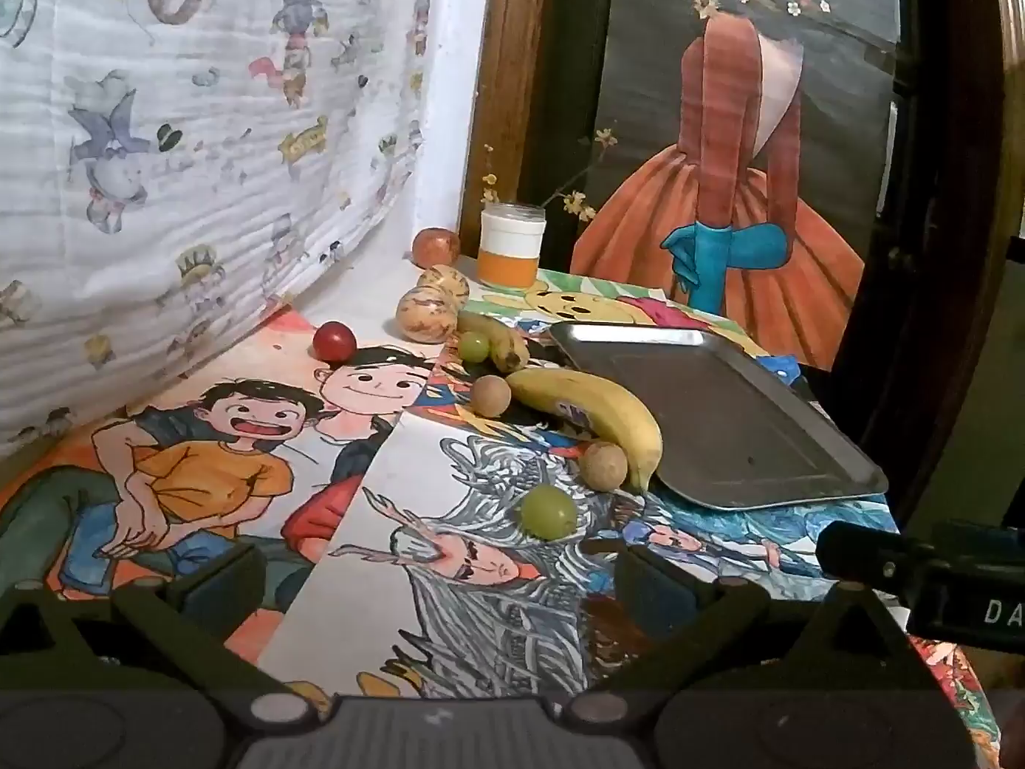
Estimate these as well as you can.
Suppose the image is rotated so its left edge becomes the top edge. Would the yellow banana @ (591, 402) be above or below the red fruit @ (333, 342)? Answer: below
Is the red fruit @ (333, 342)'s center x pixel coordinate less than the yellow banana's? Answer: yes
